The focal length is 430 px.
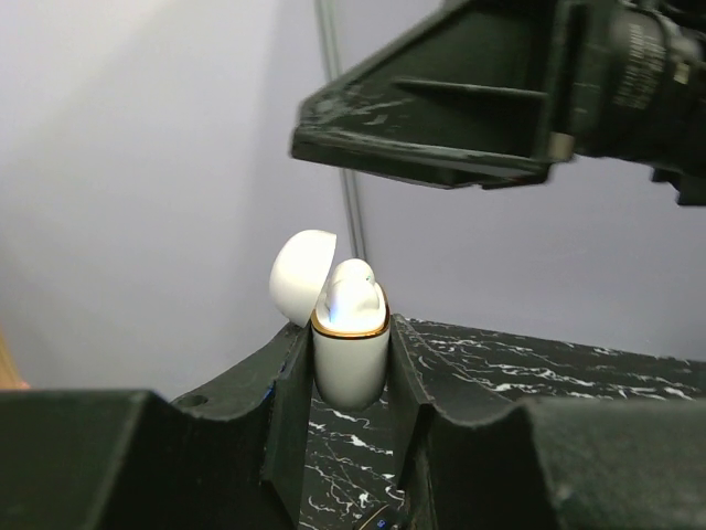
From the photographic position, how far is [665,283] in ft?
2.285

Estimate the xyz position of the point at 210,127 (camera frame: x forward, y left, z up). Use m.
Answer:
(0.759, 0.256, 0.251)

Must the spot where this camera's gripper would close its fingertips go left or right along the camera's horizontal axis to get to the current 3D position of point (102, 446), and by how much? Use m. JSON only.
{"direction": "left", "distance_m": 0.017}

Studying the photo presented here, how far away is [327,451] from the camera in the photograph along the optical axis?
57.7 centimetres

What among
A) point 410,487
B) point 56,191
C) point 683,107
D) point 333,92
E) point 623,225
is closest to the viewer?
point 410,487

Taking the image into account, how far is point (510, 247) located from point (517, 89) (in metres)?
0.744

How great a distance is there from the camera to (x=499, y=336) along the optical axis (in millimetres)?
815

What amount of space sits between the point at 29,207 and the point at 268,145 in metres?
0.428

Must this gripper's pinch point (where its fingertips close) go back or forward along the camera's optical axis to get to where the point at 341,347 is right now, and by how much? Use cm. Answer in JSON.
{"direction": "back", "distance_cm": 3.6}

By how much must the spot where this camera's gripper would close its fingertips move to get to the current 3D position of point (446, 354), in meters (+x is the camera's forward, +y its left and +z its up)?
(0.628, -0.167, -0.136)

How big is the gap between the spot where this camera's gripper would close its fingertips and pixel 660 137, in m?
0.150

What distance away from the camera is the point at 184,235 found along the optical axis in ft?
2.423

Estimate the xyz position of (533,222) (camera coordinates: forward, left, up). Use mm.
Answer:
(799, -333, 87)

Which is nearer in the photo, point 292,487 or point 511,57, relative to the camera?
point 292,487

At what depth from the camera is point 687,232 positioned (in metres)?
0.659

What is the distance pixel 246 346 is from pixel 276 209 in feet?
0.933

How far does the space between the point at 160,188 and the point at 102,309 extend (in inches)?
8.31

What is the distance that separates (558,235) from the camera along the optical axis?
0.777 m

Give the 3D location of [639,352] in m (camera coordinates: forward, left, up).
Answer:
(0.689, -0.461, -0.135)

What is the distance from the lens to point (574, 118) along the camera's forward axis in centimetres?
14.6

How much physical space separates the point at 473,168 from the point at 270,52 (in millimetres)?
830

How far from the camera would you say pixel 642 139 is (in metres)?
0.177

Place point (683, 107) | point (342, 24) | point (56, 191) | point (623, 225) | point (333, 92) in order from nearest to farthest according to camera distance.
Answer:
point (333, 92)
point (683, 107)
point (56, 191)
point (623, 225)
point (342, 24)

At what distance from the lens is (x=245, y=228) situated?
2.738 ft

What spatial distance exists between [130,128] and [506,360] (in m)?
0.712

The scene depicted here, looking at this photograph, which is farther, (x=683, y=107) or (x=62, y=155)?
(x=62, y=155)

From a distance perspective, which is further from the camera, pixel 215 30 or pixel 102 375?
pixel 215 30
